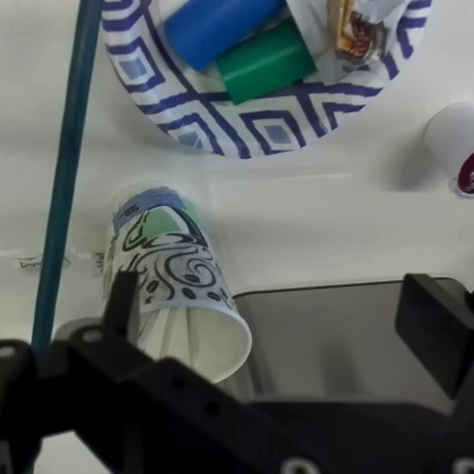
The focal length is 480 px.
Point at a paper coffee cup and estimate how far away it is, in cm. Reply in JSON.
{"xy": [180, 263], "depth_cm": 25.0}
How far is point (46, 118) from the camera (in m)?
0.274
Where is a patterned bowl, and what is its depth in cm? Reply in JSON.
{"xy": [278, 134], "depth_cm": 26.4}
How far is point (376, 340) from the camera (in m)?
0.386
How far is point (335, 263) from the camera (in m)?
0.396
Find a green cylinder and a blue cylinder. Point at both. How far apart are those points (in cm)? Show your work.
Green cylinder: at (265, 62), depth ≈ 24.2 cm
Blue cylinder: at (212, 29), depth ≈ 22.8 cm
Difference in the image plane ≈ 2.9 cm
Depth difference = 24.2 - 22.8 = 1.4 cm
Straight-line distance = √(difference in the image plane² + depth difference²) = √(2.9² + 1.4²) = 3.2 cm
